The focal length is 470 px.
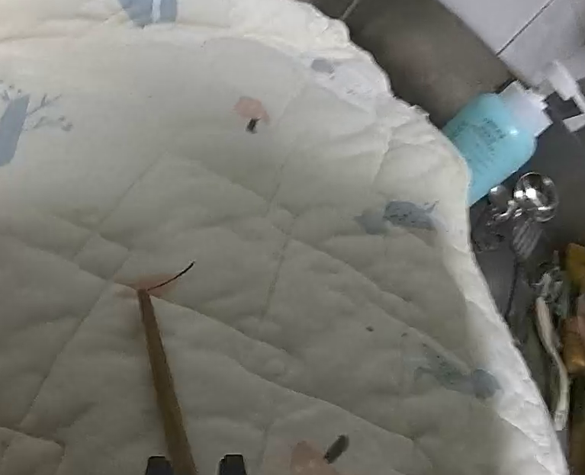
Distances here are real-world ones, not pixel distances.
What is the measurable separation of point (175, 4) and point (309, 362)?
23.4cm

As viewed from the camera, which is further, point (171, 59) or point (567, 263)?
point (567, 263)

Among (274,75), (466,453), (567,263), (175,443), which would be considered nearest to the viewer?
(175,443)

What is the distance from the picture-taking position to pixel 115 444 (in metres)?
0.121

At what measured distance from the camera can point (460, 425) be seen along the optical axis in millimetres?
218

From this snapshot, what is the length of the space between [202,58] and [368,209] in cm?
13.5

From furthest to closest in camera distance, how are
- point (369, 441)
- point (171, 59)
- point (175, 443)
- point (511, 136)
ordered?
point (511, 136) > point (171, 59) > point (369, 441) > point (175, 443)

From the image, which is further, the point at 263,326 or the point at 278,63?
the point at 278,63

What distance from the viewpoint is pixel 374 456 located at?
173 millimetres

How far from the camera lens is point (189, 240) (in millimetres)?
186

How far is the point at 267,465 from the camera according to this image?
145mm

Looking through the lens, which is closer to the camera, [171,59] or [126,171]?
[126,171]

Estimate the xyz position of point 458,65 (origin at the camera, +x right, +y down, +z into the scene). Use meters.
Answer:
(0.161, -0.168, 0.410)

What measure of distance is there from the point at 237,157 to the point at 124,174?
0.215ft

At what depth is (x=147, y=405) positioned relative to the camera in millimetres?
135

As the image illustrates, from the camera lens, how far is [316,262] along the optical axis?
0.223 metres

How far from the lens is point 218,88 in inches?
10.46

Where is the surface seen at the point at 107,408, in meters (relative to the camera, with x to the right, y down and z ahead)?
(-0.055, 0.051, 0.127)

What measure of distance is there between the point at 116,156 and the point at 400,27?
1.166 ft

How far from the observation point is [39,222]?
15.2cm

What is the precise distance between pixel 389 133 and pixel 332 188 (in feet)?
0.335

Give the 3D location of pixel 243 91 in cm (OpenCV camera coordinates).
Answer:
(-2.6, -9.0, 27.9)

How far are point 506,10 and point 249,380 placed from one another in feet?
1.395
